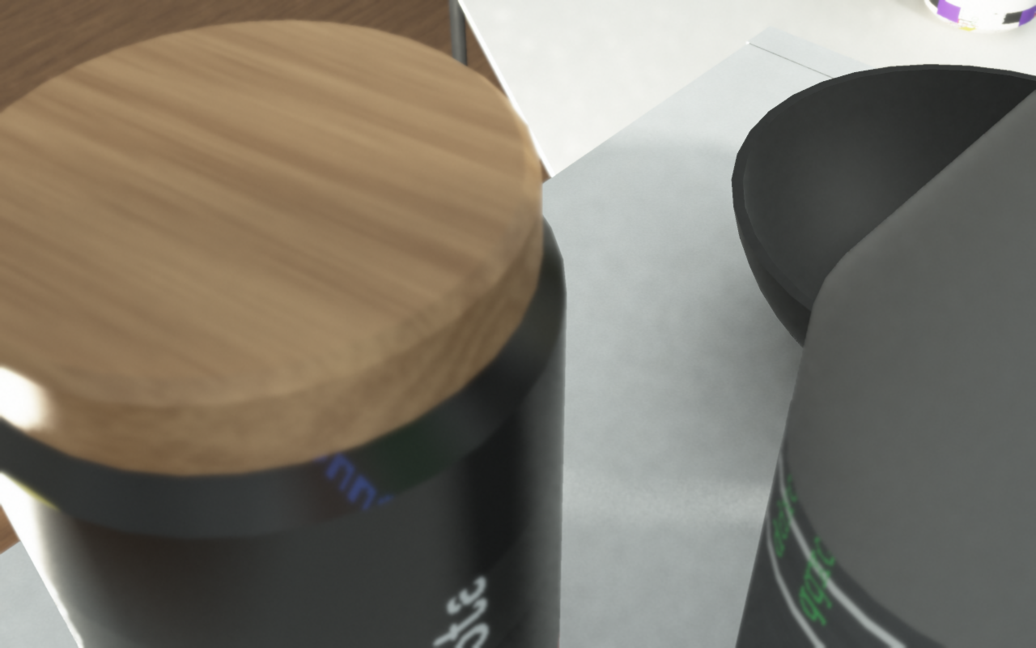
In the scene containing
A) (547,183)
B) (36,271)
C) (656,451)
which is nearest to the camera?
(36,271)

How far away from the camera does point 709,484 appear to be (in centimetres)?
29.2

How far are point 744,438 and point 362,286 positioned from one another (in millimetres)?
196

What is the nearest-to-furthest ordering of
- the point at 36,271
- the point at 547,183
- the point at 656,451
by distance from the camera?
the point at 36,271 → the point at 656,451 → the point at 547,183

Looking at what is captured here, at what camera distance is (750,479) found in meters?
0.29

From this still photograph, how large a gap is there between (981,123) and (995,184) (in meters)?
0.25

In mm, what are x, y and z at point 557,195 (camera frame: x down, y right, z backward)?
(-42, 13, -378)

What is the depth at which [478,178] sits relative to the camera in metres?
0.14

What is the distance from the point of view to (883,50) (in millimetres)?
689

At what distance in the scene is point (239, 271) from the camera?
127mm

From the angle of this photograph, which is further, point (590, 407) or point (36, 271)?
point (590, 407)

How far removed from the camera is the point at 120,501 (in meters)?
0.13

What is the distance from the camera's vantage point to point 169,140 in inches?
5.71

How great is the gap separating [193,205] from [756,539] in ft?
0.61

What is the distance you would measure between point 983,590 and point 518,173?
7.0 cm

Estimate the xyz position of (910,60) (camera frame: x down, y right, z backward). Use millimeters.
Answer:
(-156, 233, -681)

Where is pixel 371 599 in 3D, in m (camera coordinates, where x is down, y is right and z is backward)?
(0.034, -0.018, -0.140)

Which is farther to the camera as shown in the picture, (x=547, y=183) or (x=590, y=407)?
(x=547, y=183)

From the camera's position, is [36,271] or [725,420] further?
[725,420]

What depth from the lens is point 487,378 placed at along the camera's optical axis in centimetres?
13.7

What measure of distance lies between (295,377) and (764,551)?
83 millimetres

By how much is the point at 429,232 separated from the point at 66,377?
0.137ft

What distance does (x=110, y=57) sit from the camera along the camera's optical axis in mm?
159
